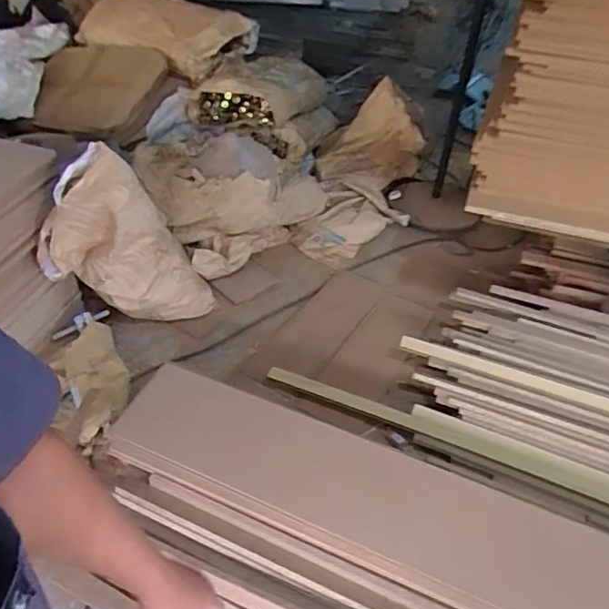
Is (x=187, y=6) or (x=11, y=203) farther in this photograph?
(x=187, y=6)

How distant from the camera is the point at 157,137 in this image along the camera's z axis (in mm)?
2004

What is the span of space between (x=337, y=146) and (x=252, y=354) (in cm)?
97.3

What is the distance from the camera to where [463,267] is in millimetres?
2013

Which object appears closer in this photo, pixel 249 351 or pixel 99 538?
pixel 99 538

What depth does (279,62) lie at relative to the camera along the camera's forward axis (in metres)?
2.156

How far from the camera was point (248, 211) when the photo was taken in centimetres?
178.6

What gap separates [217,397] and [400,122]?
123.8 centimetres

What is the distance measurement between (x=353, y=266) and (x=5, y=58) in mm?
1491

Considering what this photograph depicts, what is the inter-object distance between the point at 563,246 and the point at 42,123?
1.900 metres

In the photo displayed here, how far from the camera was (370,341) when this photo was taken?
5.808 feet

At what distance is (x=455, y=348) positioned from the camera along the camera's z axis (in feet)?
5.362

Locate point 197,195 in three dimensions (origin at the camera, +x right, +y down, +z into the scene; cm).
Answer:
(-35.1, -35.6, 179.3)

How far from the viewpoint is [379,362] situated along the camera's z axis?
5.606 feet

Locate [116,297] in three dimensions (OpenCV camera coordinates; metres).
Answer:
(-0.577, -0.022, 1.677)

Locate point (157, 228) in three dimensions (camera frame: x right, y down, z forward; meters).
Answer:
(-0.468, -0.241, 1.751)

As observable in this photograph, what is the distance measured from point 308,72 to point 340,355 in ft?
3.919

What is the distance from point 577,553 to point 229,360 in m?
1.040

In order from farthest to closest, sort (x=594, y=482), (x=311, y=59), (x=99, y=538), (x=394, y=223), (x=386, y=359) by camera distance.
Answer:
(x=311, y=59) → (x=394, y=223) → (x=386, y=359) → (x=594, y=482) → (x=99, y=538)

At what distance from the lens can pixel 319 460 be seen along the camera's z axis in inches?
50.82

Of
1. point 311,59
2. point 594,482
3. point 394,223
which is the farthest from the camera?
point 311,59

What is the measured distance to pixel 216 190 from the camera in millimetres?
1756

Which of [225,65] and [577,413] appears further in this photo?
[225,65]
